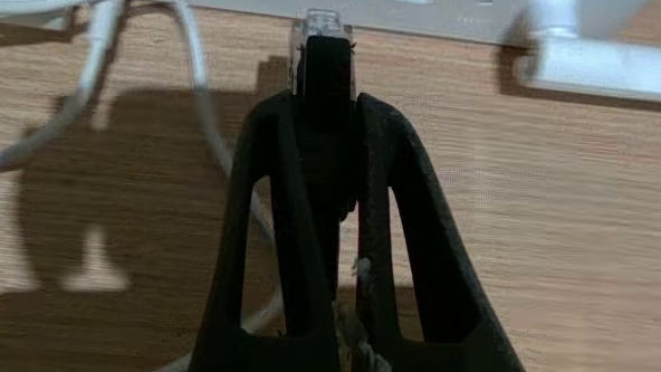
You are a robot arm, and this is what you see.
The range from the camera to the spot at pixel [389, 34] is 20 cm.
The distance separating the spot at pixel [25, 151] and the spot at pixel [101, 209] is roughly 2 cm.
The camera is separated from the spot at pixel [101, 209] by 17 cm.
